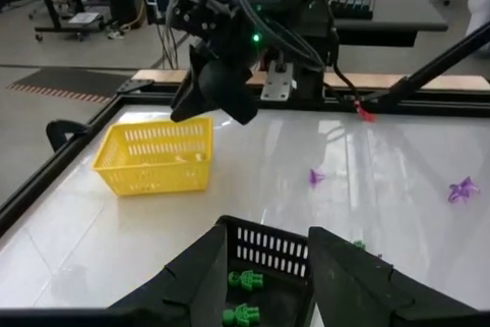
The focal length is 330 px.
**Question:** What's the approach distance from the fingertips to the black basket at (x=260, y=250)?
a: 34 cm b: 11 cm c: 19 cm
**Answer:** c

